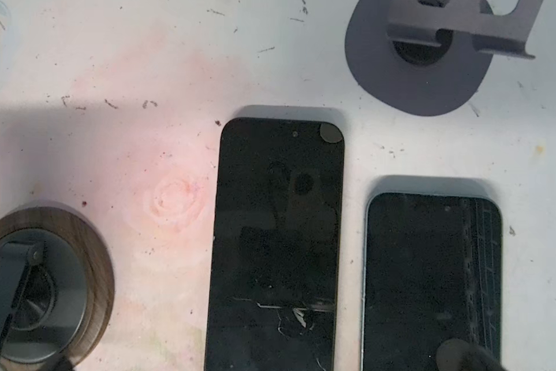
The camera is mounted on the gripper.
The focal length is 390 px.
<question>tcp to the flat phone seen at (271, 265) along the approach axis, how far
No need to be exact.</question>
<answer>11 centimetres</answer>
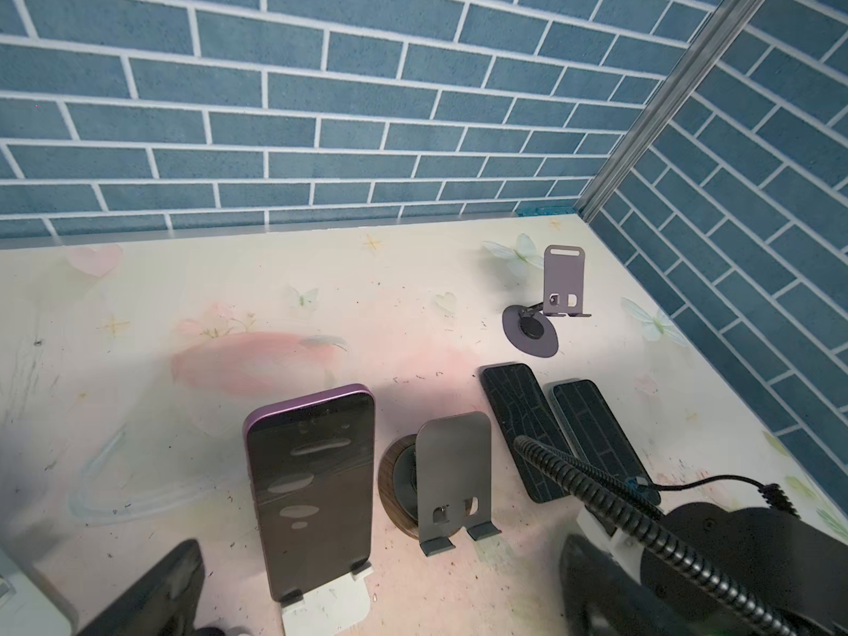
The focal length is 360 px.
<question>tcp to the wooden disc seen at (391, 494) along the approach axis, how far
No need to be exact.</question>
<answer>17 centimetres</answer>
